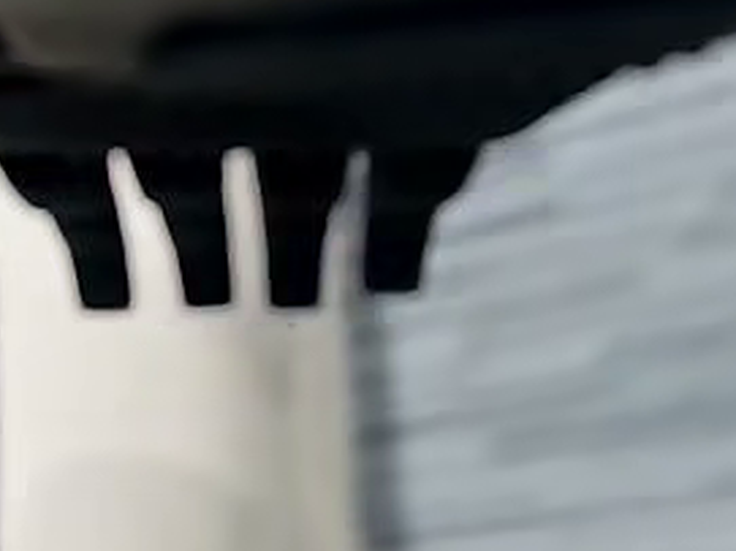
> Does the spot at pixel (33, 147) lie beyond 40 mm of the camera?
Yes
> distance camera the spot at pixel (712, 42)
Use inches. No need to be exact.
It's 3 in away.
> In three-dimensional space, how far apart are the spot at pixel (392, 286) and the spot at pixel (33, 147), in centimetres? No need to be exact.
Somewhere around 7 cm.
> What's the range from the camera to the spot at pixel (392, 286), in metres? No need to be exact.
Depth: 0.14 m.
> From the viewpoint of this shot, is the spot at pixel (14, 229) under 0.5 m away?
Yes
